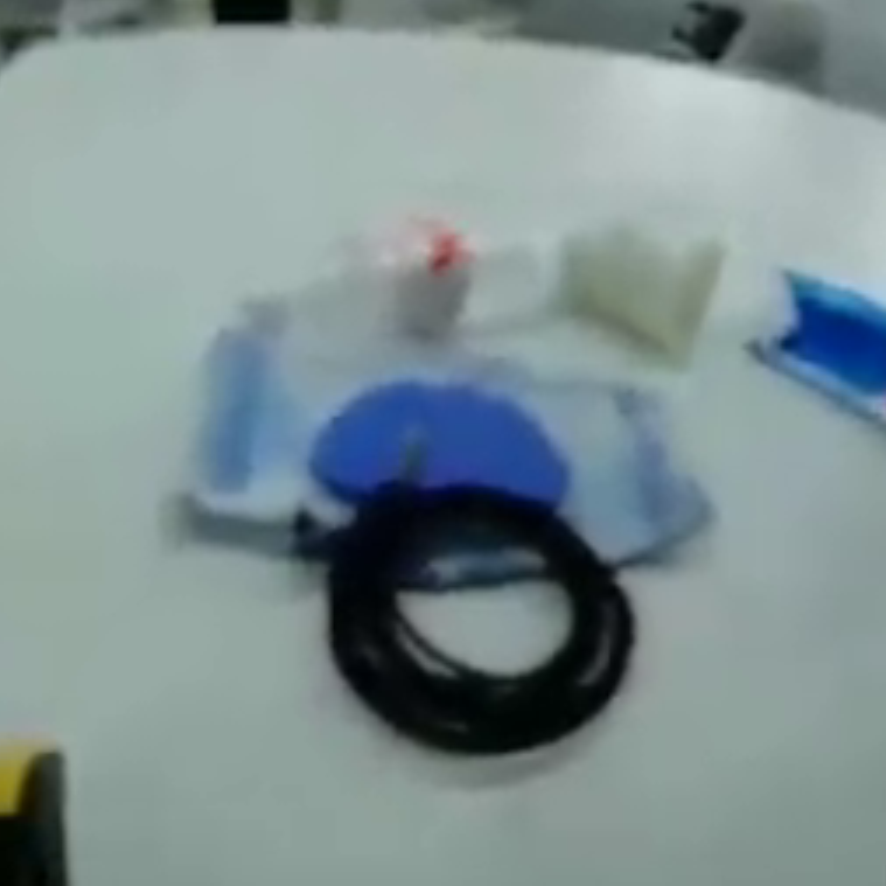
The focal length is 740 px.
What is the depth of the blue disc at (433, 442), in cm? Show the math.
Physical size ≈ 10.3 cm
Edge pixels: (317, 441), (555, 445)
Size in the image = √((555 - 317)² + (445 - 441)²) = 238 px
Distance = focal length · physical size / size in the image = 740 · 10.3 / 238 = 32.0 cm
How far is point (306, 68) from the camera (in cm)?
76.5
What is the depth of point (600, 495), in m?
0.315
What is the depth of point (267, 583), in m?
0.265
